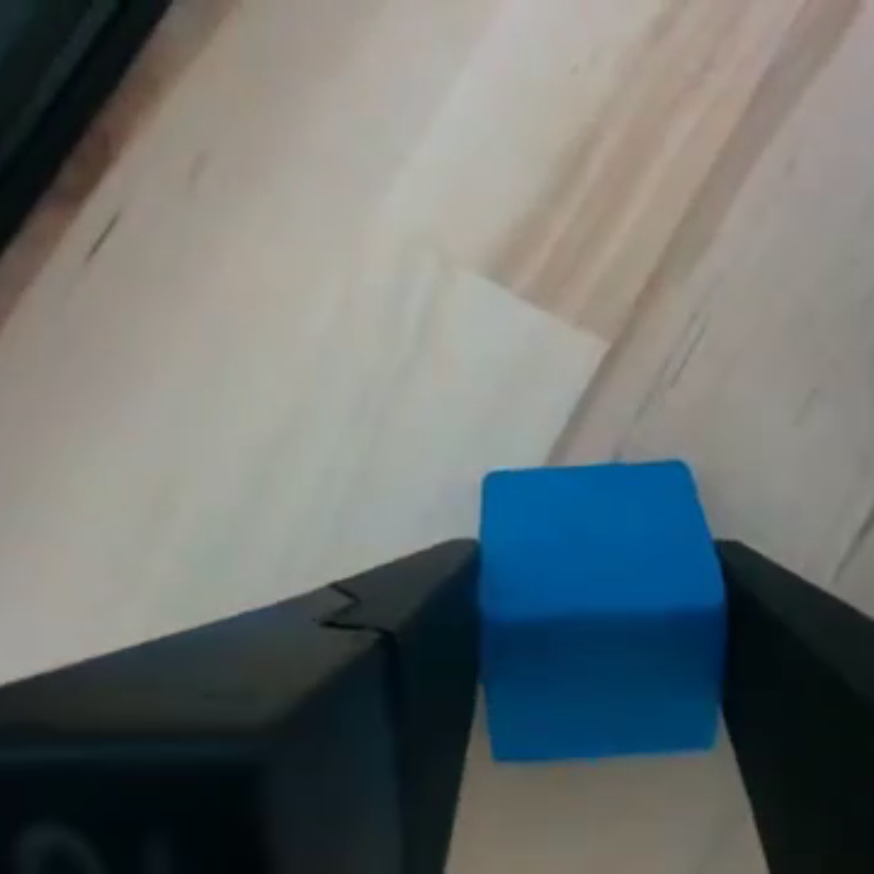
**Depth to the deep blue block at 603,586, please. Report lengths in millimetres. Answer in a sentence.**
Along the camera's viewing axis, the deep blue block at 603,586 is 90 mm out.

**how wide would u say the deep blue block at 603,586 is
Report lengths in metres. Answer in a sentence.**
The breadth of the deep blue block at 603,586 is about 0.03 m.

